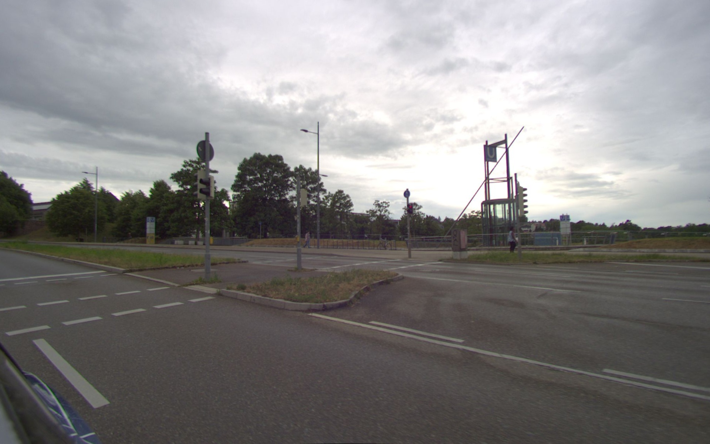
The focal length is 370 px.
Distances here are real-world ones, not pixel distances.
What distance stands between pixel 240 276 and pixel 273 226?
140 ft

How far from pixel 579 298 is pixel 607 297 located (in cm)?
69

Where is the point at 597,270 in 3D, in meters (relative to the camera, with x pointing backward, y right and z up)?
(-15.41, 10.35, -2.02)

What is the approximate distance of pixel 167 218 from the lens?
46158mm

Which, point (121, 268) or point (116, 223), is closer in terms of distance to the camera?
point (121, 268)

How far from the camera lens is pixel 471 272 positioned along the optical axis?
14.4 m

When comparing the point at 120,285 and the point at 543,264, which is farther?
the point at 543,264

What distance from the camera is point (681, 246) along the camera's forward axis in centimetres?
2400

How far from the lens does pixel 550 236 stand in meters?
45.4

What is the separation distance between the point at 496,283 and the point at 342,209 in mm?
61663

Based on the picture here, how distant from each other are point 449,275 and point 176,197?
4250cm

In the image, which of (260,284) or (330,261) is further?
(330,261)

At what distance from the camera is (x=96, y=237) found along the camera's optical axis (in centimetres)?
5984

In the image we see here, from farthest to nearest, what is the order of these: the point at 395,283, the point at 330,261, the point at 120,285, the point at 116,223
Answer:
the point at 116,223, the point at 330,261, the point at 120,285, the point at 395,283

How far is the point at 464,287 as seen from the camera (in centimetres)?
1000

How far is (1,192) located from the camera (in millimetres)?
77889

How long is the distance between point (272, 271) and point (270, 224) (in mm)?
41700

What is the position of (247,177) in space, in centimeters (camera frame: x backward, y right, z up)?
(-5695, -1576, 645)

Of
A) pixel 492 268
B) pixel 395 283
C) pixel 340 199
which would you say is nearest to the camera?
pixel 395 283

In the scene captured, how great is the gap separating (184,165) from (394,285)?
4421 cm

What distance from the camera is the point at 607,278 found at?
40.4ft

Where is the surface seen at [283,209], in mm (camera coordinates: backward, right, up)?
(-64224, -11538, 1859)

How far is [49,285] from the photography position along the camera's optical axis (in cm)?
1116
